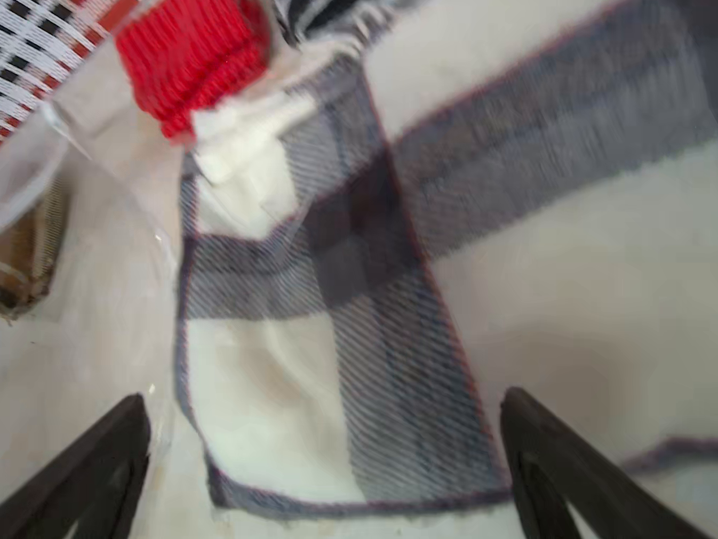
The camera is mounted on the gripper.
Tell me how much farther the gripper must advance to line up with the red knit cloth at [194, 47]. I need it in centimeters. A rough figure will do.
25 cm
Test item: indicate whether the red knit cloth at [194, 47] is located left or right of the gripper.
left
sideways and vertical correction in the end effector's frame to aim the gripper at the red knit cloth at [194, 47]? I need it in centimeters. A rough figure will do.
left 10 cm, up 8 cm
